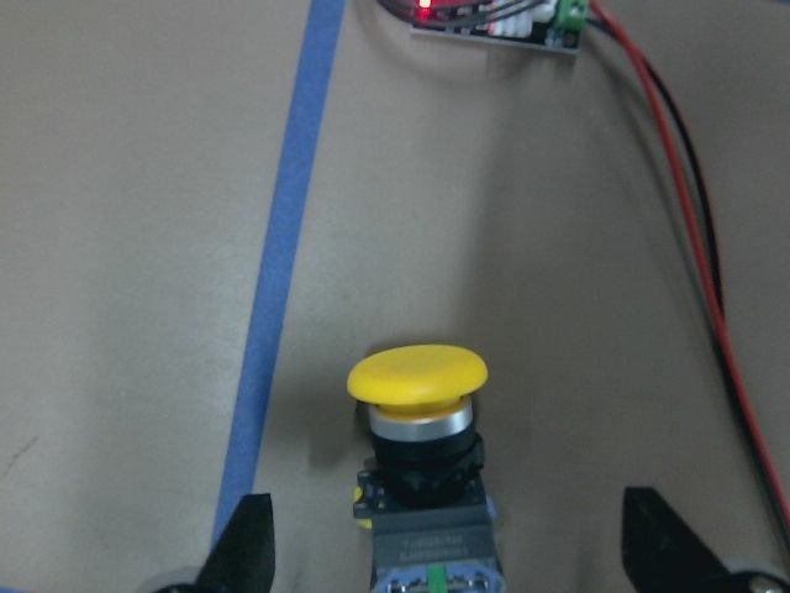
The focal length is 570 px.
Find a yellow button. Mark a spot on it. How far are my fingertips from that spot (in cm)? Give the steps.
Where the fingertips would meet: pixel (442, 504), depth ≈ 16.0 cm
Yellow button: pixel (428, 376), depth ≈ 14.7 cm
Forward = object depth - fingertip depth = 14.7 - 16.0 = -1.3 cm
Right of the fingertips ≈ -0.5 cm
Down from the fingertips ≈ -3.8 cm
Straight-line distance = sqrt(forward^2 + right^2 + down^2) = sqrt((-1.3)^2 + (-0.5)^2 + (-3.8)^2) = 4.0 cm
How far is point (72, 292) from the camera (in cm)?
17.7
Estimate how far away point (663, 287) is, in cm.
17.9
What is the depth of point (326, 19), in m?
0.17
